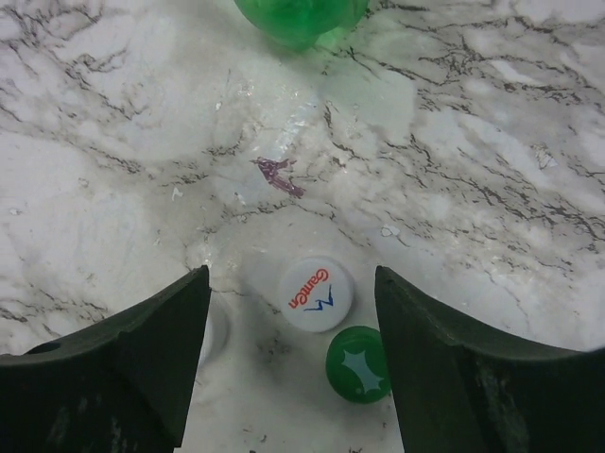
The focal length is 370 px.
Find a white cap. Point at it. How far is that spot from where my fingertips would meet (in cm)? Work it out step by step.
Where the fingertips would meet: at (290, 277), depth ≈ 14.9 cm
White cap: at (316, 285), depth ≈ 15.4 cm
Ahead = object depth − fingertip depth = 15.4 − 14.9 = 0.5 cm
Right of the fingertips ≈ 1.0 cm
Down from the fingertips ≈ 0.4 cm
Total distance = √(ahead² + right² + down²) = √(0.5² + 1.0² + 0.4²) = 1.2 cm
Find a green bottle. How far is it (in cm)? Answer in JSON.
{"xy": [295, 23], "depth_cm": 14.1}
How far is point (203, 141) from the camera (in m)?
0.18
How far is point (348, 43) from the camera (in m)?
0.17
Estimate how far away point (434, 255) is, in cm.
15.7
